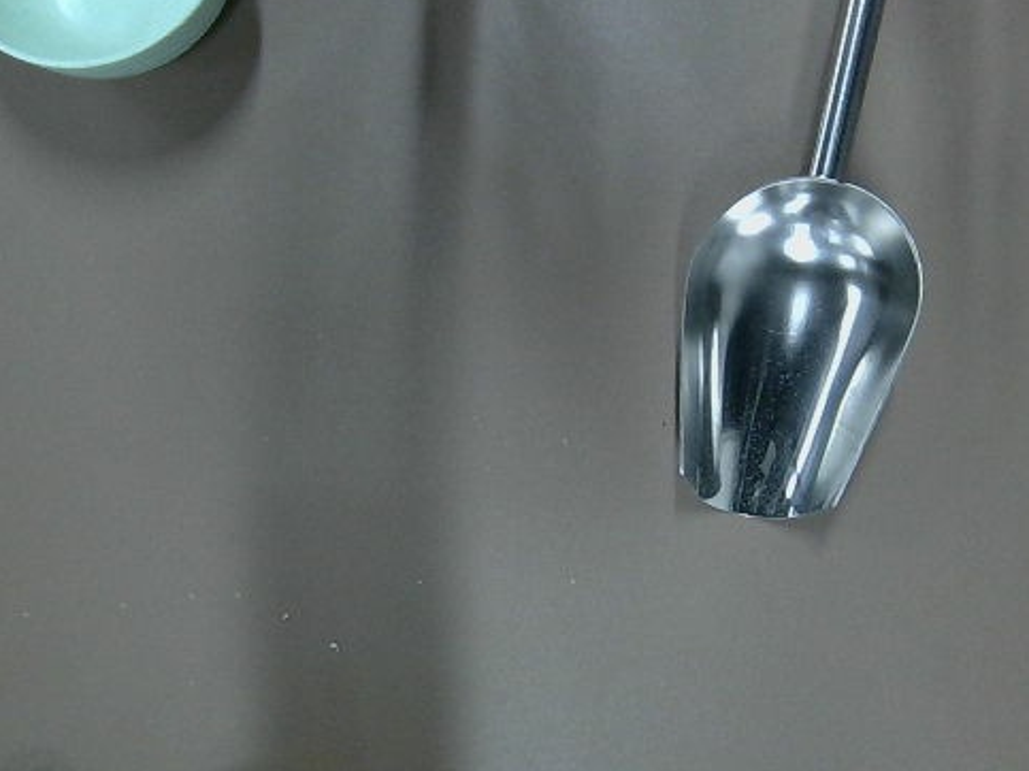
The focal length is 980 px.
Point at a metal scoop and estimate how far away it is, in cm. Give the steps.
Location: (802, 280)
Opposite edges: (733, 205), (919, 275)
Apparent span = sqrt((919 - 733)**2 + (275 - 205)**2) = 199 px
Physical span ~ 8.2 cm
Distance = focal length * physical span / apparent span = 980 * 8.2 / 199 = 40.4 cm
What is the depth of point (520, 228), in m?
0.459
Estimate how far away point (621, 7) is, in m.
0.461
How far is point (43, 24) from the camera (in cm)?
45.7
